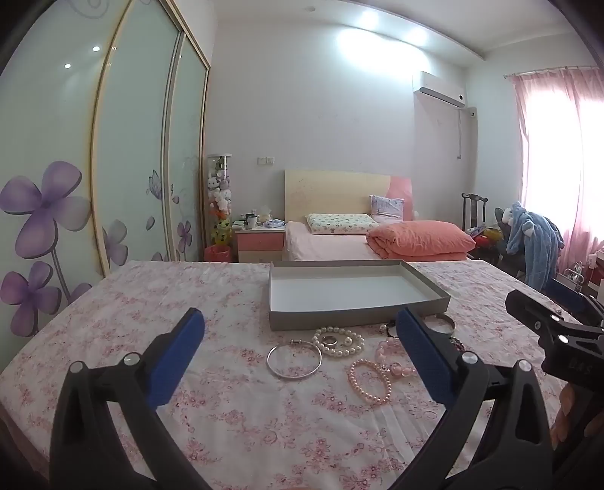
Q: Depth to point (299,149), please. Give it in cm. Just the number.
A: 229
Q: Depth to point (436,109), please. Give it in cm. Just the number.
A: 229
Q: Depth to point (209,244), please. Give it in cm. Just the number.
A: 240
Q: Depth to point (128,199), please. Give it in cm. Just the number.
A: 99
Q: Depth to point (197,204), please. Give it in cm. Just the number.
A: 215
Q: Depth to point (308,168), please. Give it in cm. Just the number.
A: 235
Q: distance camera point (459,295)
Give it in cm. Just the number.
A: 42
